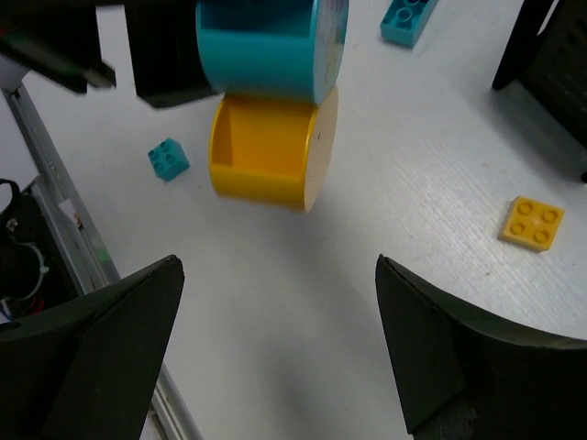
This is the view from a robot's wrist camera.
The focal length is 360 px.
Compared with the jaws, the cyan lego near 168,158 is further to the left in the image.
Looking at the yellow lego near 530,226, you'd find the gripper off to the left in this shot.
Sliding the yellow lego near 530,226 over to the cyan lego near 168,158 would move it in the image in this vertical direction: up.
